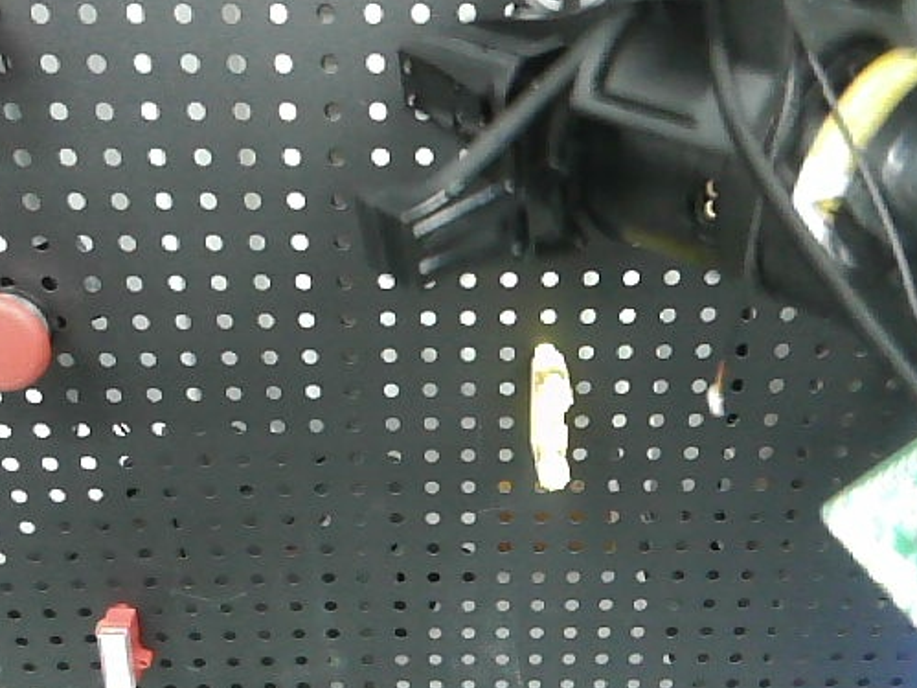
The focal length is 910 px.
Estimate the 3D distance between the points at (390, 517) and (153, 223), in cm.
15.5
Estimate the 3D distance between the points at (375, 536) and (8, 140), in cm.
21.1
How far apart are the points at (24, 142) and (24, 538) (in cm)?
17.2
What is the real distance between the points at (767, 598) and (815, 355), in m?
0.120
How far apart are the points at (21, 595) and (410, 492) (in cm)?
18.5
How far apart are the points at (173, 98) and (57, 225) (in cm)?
6.7
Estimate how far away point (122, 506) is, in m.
0.391
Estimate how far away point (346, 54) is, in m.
0.311
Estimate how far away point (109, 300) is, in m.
0.349
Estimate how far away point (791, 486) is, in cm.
39.4
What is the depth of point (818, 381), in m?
0.373
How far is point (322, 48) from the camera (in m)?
0.310
